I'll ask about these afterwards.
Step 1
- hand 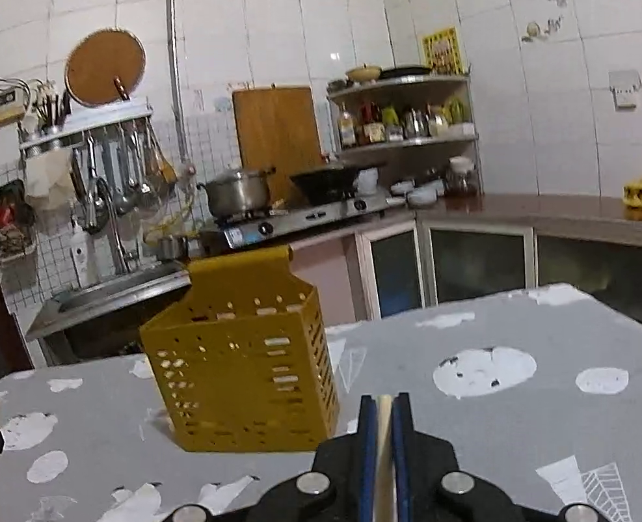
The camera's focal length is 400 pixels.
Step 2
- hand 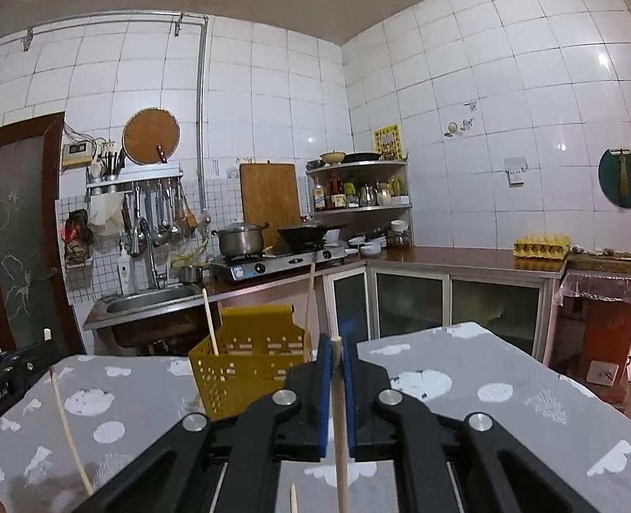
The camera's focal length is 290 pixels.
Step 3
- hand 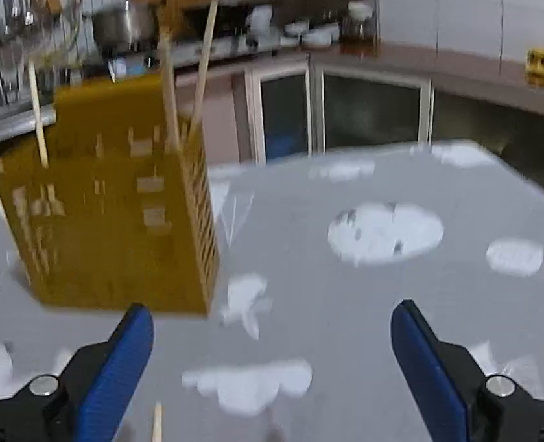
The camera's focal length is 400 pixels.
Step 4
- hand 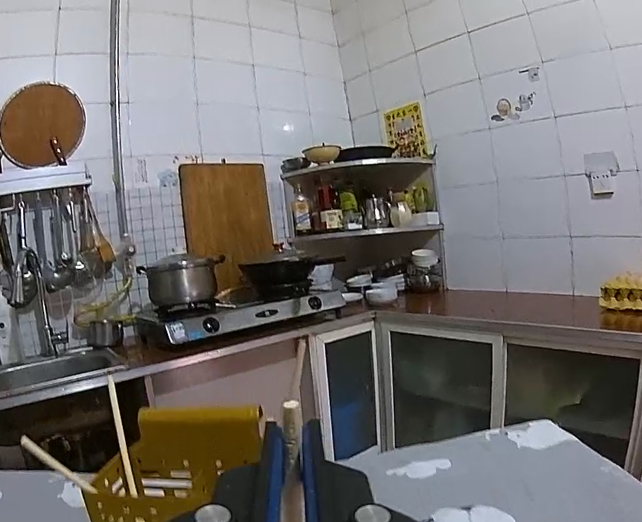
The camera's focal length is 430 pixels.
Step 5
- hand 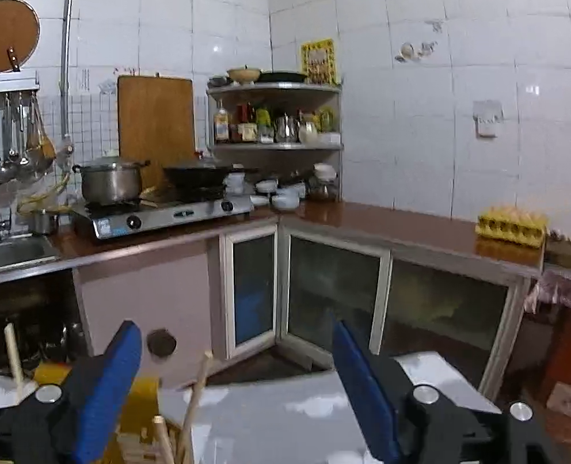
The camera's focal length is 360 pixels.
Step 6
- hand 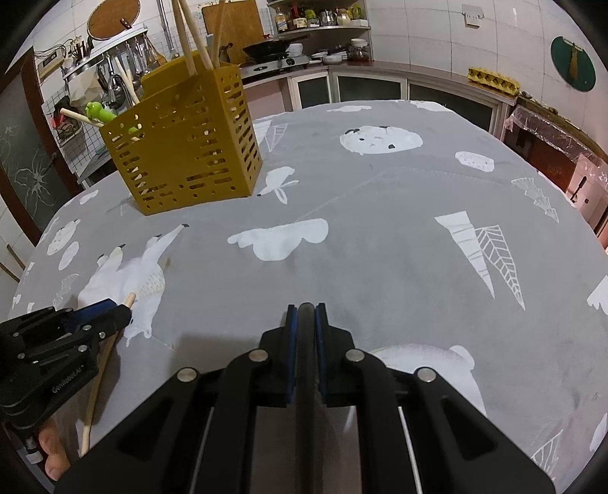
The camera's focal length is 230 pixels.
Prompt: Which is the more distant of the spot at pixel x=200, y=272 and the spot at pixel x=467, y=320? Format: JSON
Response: {"answer": "spot at pixel x=200, y=272"}

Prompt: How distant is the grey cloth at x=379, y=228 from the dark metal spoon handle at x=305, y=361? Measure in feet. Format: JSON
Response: {"answer_ft": 0.4}

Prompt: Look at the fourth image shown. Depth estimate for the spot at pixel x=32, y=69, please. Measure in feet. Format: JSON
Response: {"answer_ft": 4.5}

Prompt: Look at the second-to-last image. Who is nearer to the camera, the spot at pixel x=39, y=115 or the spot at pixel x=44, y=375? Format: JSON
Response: {"answer": "spot at pixel x=44, y=375"}

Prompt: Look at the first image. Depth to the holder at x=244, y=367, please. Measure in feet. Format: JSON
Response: {"answer_ft": 1.0}

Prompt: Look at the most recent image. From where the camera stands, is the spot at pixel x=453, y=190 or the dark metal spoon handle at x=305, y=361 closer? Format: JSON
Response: {"answer": "dark metal spoon handle at x=305, y=361"}

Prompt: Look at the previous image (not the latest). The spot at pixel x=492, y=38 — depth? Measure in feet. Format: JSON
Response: {"answer_ft": 4.1}

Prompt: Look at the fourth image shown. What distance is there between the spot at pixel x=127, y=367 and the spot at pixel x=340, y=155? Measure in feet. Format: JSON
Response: {"answer_ft": 4.4}

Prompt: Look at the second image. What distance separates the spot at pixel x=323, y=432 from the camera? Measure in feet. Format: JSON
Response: {"answer_ft": 0.2}

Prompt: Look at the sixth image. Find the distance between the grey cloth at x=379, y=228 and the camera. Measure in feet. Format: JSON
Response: {"answer_ft": 0.6}

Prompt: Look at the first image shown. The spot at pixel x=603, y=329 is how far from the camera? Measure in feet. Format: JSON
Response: {"answer_ft": 1.3}

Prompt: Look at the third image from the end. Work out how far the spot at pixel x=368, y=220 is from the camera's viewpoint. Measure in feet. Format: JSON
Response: {"answer_ft": 6.6}

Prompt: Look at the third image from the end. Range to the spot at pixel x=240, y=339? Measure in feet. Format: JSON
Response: {"answer_ft": 4.3}

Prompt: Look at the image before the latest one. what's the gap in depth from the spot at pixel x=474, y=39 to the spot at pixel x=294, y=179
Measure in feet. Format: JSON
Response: {"answer_ft": 2.6}

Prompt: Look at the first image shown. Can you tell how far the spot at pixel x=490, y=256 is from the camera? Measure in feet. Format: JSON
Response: {"answer_ft": 4.6}

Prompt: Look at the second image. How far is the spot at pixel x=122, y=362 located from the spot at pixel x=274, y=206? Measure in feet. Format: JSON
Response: {"answer_ft": 5.1}

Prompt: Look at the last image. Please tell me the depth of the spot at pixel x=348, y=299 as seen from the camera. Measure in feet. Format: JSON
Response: {"answer_ft": 0.4}

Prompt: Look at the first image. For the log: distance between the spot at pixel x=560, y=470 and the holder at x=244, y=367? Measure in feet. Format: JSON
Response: {"answer_ft": 0.8}

